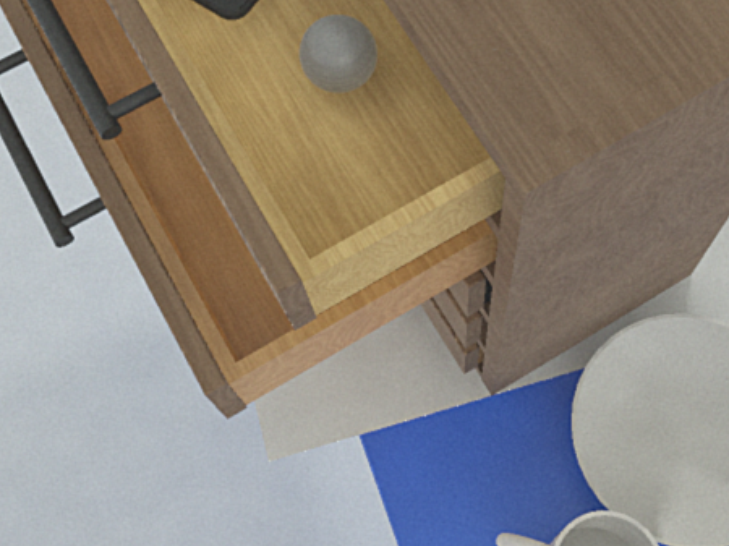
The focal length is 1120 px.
**Question:** Looking at this photo, is the point at (290, 125) farther from the camera than the bowl @ (690, 430)? (Y/N)
**Answer:** N

**Question:** Say which is nearer to the lens: the point at (608, 59) or the point at (396, 491). Answer in a sentence.
**Answer:** Looking at the point at (608, 59) and the point at (396, 491), what sits nearer the lens is the point at (608, 59).

**Question:** How far from the camera would you say the point at (363, 157) is? Answer in a sentence.
**Answer:** The estimated depth of the point at (363, 157) from the camera is 56.6 centimetres.

**Question:** please estimate depth for the point at (640, 289)
Answer in a sentence.
**Answer:** The distance from the camera to the point at (640, 289) is 81.6 centimetres.

**Question:** Which one is closer to the lens, the point at (695, 514) or the point at (238, 436), in this image? Answer in a sentence.
**Answer:** Comparing how far the point at (695, 514) and the point at (238, 436) are from the camera, the nearer is the point at (695, 514).

